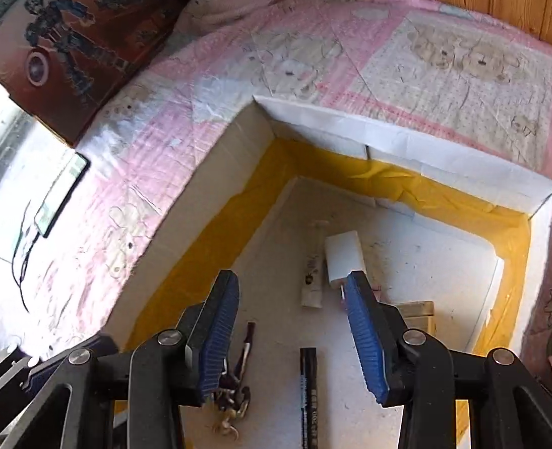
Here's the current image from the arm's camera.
- Could you check if the point near (344, 258) is closer to the camera than 10 cm? True or false?
= False.
- Tell me the distance from the camera to the small tube near (314, 270). Use cm.
= 26.6
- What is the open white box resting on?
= A patterned cloth
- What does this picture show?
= A gripper with two dark blue fingers reaches into an open white box holding a few small items, set on a patterned cloth.
- Give me the direct distance from the point near (57, 192) to the surface at (271, 264). Use cm.
= 49.4
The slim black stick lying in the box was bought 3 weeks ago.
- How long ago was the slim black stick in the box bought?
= 3 weeks ago
